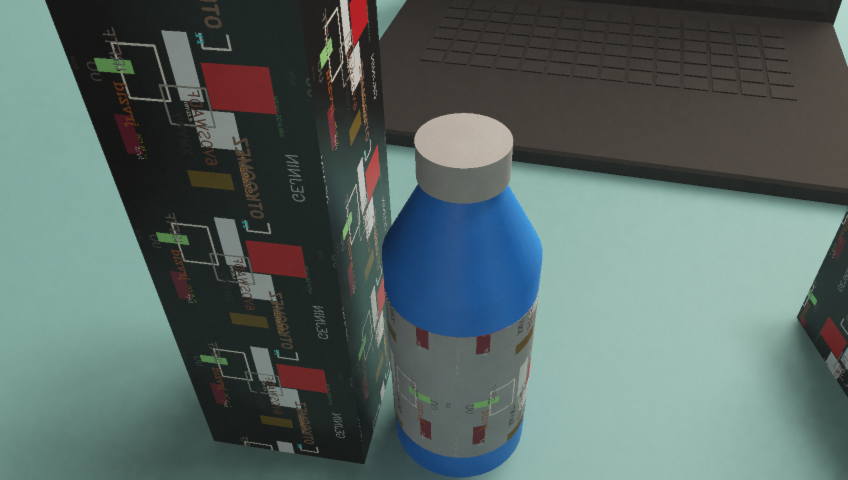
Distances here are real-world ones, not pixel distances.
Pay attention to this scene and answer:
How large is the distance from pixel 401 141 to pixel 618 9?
252 millimetres

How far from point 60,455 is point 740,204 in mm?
378

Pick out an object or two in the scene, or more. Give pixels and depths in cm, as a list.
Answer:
- bottle (461, 300): 22.7 cm

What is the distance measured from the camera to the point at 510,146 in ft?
0.707

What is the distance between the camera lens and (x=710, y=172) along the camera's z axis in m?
0.428

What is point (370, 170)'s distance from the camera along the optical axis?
0.256 metres

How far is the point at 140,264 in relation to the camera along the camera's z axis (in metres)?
0.396

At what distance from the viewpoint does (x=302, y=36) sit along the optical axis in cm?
17.4

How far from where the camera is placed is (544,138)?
45.8cm

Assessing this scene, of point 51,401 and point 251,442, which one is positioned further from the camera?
point 51,401

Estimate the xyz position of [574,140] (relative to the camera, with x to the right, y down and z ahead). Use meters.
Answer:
(0.095, -0.063, 0.456)

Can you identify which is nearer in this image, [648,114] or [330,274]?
[330,274]

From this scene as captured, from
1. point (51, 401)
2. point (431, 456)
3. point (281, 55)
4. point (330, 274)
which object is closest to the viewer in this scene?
point (281, 55)

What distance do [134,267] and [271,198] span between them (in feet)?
0.715

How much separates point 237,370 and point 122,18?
139 millimetres

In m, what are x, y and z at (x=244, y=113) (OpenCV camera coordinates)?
(-0.048, -0.034, 0.192)

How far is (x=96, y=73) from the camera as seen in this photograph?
0.192 m

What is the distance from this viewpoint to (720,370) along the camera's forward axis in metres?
0.333
